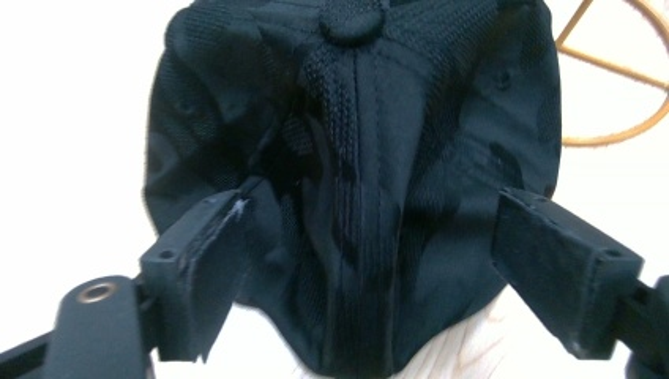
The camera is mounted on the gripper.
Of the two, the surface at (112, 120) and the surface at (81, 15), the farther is the surface at (81, 15).
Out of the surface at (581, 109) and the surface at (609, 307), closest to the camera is the surface at (609, 307).
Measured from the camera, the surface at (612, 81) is 23.4 cm away.
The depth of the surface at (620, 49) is 24.3 cm.
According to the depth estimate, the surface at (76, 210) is 21.7 cm from the camera.
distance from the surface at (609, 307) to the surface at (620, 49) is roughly 26.3 cm
